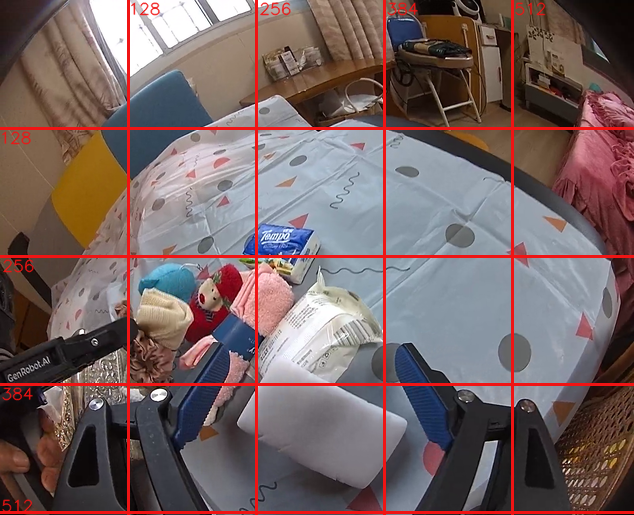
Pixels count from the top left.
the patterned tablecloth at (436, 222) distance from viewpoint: 0.220 metres
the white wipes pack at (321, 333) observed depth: 0.165 metres
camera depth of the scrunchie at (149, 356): 0.152 metres
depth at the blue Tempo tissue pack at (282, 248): 0.238 metres
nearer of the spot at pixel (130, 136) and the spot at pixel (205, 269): The spot at pixel (205, 269)
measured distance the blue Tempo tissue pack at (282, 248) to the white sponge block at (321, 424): 0.165 metres
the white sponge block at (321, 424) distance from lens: 0.129 metres
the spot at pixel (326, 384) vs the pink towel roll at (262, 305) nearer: The spot at pixel (326, 384)
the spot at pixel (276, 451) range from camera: 0.157 metres
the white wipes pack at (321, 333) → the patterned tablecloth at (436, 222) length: 0.162 metres
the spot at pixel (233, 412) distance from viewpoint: 0.189 metres
